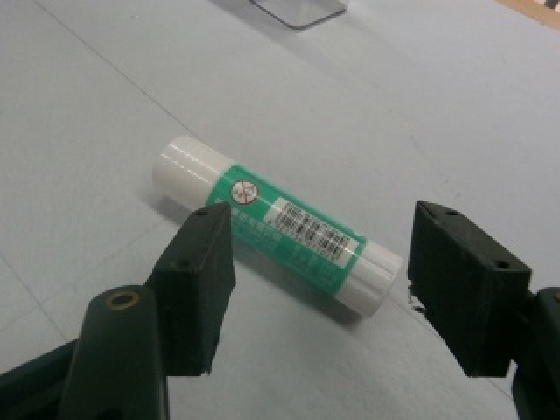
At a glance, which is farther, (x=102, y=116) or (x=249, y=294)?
(x=102, y=116)

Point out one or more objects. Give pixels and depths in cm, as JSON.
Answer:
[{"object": "green-and-white glue stick", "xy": [277, 224], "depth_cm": 13.4}]

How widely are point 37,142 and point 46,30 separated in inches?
3.52

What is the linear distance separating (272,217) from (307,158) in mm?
61

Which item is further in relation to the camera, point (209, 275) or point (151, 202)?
point (151, 202)

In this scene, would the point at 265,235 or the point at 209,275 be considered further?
the point at 265,235

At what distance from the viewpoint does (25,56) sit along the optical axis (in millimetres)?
202

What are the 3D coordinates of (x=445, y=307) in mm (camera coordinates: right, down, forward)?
(36, 21, 83)

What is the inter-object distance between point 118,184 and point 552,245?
199 millimetres

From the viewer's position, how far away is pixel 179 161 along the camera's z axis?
14.4cm

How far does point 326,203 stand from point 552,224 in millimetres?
113

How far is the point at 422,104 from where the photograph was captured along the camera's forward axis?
22.3 centimetres

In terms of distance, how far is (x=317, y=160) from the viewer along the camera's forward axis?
0.186 metres

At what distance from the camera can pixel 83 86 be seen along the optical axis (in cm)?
19.5

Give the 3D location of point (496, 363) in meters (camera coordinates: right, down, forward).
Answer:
(0.042, 0.030, 0.073)

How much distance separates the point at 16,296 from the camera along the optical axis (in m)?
0.132

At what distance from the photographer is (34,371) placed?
0.201 feet

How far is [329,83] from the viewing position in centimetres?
22.3
